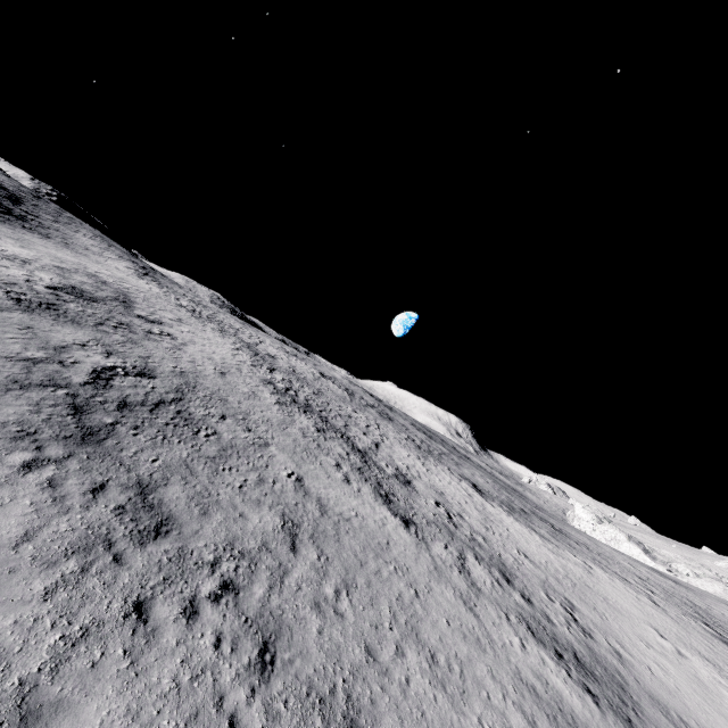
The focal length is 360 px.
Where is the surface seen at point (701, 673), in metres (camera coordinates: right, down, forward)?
(17.34, 15.94, 18.72)

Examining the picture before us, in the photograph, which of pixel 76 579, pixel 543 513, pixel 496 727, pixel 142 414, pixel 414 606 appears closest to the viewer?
pixel 76 579

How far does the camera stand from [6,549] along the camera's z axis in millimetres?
7047

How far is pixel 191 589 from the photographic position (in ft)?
27.7

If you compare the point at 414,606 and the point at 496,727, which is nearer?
the point at 496,727

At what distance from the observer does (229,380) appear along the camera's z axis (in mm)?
25188

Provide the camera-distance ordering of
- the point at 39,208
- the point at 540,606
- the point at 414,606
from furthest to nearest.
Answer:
1. the point at 39,208
2. the point at 540,606
3. the point at 414,606

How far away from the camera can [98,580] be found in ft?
24.5

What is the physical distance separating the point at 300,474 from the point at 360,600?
6.92m

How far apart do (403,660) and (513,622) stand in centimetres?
732

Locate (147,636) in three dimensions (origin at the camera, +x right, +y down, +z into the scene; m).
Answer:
(-4.18, 5.25, 7.02)

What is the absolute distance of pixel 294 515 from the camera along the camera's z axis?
13.6 metres

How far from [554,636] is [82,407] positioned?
67.4ft

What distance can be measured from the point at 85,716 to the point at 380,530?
12.0 metres

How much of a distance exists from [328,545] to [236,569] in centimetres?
405

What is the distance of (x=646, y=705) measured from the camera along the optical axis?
1384 cm

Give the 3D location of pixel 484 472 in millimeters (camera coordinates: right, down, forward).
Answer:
(21512, 19473, 65250)

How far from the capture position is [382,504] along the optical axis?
19.2 metres

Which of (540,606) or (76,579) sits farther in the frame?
(540,606)

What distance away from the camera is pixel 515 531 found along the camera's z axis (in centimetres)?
2803

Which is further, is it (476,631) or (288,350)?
(288,350)

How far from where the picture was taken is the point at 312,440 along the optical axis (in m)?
22.8

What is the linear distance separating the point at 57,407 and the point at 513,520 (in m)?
32.7
